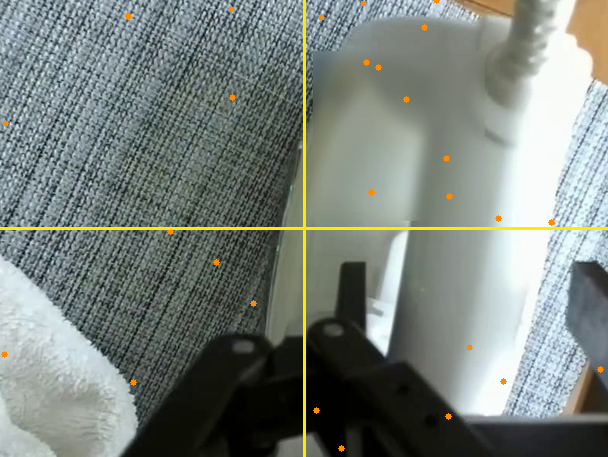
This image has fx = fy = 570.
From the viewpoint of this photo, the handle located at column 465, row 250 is five inches away.
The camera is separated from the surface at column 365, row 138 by eight inches.
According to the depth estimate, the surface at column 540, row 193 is five inches from the camera.
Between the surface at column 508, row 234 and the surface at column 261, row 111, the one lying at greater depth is the surface at column 261, row 111.
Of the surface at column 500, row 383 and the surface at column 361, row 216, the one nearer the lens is the surface at column 500, row 383.
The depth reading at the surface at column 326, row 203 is eight inches.
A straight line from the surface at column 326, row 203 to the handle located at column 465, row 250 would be three inches long.
